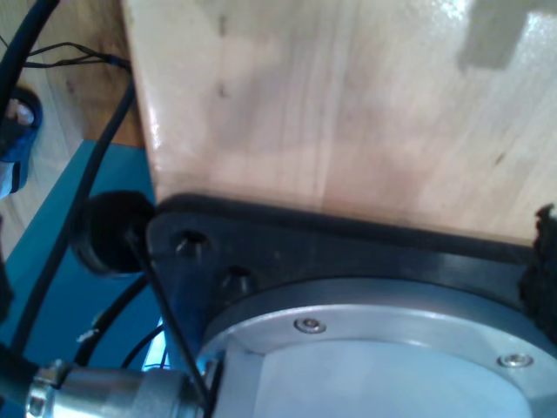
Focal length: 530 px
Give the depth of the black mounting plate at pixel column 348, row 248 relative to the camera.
134 mm

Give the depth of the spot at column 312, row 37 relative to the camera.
100 mm

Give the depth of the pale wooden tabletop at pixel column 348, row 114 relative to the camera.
111 mm

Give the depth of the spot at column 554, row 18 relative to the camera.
91 mm

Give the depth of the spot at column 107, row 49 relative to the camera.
1060 mm

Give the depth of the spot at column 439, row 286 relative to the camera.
131 mm

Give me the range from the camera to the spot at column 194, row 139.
123 mm

